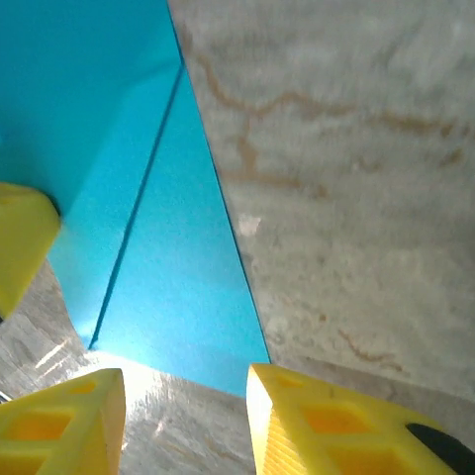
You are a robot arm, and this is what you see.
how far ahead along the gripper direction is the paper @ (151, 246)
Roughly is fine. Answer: About 4 centimetres
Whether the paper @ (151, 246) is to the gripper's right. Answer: No
